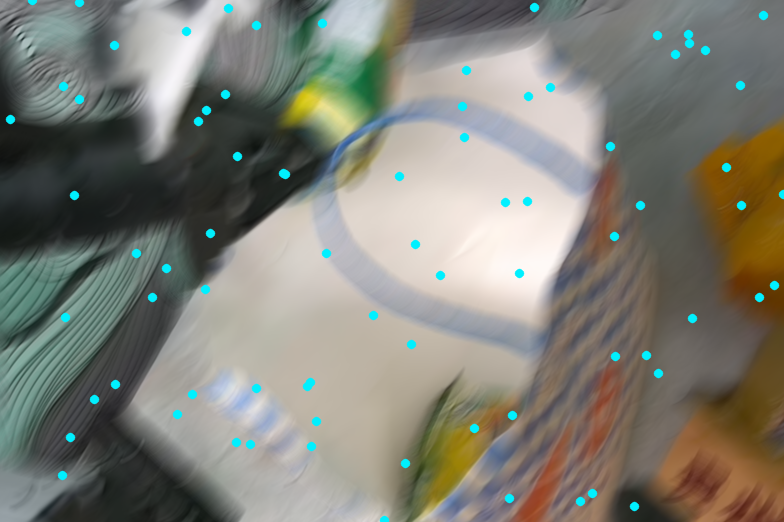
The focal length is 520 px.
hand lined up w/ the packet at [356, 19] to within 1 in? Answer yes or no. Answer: no
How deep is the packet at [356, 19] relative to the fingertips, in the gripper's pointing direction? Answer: 8.9 in
